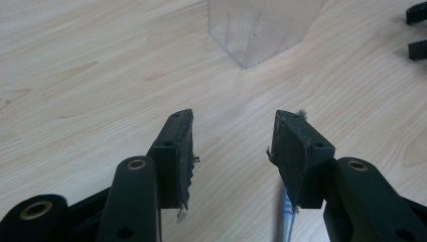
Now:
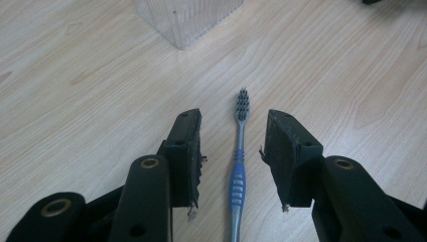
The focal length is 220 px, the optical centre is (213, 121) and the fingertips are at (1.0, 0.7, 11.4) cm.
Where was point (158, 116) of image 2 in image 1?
[219, 121]
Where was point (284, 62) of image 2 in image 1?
[336, 95]
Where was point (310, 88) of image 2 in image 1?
[360, 122]
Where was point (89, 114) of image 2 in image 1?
[157, 108]
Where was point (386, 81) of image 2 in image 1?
out of view
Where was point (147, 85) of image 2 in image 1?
[212, 92]
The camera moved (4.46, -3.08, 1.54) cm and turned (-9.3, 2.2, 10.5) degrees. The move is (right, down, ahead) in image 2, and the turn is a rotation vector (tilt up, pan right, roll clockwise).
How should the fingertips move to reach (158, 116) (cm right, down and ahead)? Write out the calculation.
Match in image 1: (219, 121)
Lens distortion: small
Without the rotation = (219, 121) rotated by (9.3, -2.2, -10.5) degrees = (207, 85)
Disparity in x = 207 - 158 = 49 px
Pixels from centre = 207 - 213 = -6 px
Depth = (focal length · move right - pixels from centre · move ahead) / disparity = (220 · 4.46 - (-6) · 1.54) / 49 = (981.2 - (-9.24)) / 49 = 990.44 / 49 = 20.2 cm
Right of the camera = (x - centre x) · depth / focal length = (158 - 213) · 20.2 / 220 = -5.0 cm
Down from the camera = (y - centre y) · depth / focal length = (116 - 121) · 20.2 / 220 = -0.5 cm
From the fingertips = (right, down, depth) - fingertips = (-5.0, -0.5, 20.2) - (1.0, 0.7, 11.4) = (-6.0, -1.2, 8.8) cm
Between the fingers? no
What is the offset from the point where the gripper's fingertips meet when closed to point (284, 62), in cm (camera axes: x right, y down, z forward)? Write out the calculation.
Match in image 1: (336, 95)
Lens distortion: small
Without the rotation = (336, 95) rotated by (9.3, -2.2, -10.5) degrees = (320, 37)
Disparity in x = 320 - 284 = 36 px
Pixels from centre = 320 - 213 = 107 px
Depth = (focal length · move right - pixels from centre · move ahead) / disparity = (220 · 4.46 - 107 · 1.54) / 36 = (981.2 - 164.78) / 36 = 816.42 / 36 = 22.7 cm
Right of the camera = (x - centre x) · depth / focal length = (284 - 213) · 22.7 / 220 = 7.3 cm
Down from the camera = (y - centre y) · depth / focal length = (62 - 121) · 22.7 / 220 = -6.1 cm
From the fingertips = (right, down, depth) - fingertips = (7.3, -6.1, 22.7) - (1.0, 0.7, 11.4) = (6.3, -6.8, 11.3) cm
Between the fingers? no
